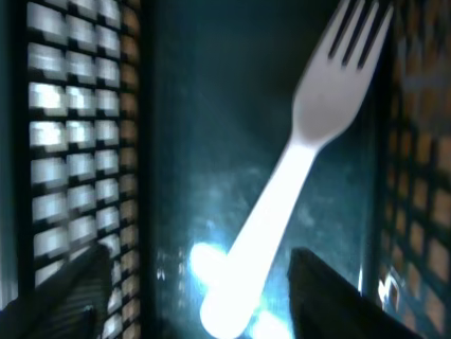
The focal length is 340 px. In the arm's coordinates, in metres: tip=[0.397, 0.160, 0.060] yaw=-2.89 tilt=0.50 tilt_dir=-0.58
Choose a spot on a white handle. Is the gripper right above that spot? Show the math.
White handle: at (234, 296)
Going straight down, the gripper lands at: (249, 215)
Offset right in the picture ≈ -0.007 m
Offset up in the picture ≈ -0.039 m
Picture right, in the arm's axes = (cos(yaw), sin(yaw)) = (cos(-2.89), sin(-2.89)) = (-0.969, -0.249)
Picture up, in the arm's axes = (-sin(yaw), cos(yaw)) = (0.249, -0.969)
Move = offset right × picture right + offset up × picture up = -0.007 × (-0.969, -0.249) + (-0.039) × (0.249, -0.969) = (-0.003, 0.040) m
Goal = tip + move = (0.397, 0.160) + (-0.003, 0.040) = (0.394, 0.200) m
Distance to move = √((-0.003)² + 0.040²) = 0.040 m
Lined up (within 0.02 m)? 0.040 ≥ 0.02, so no
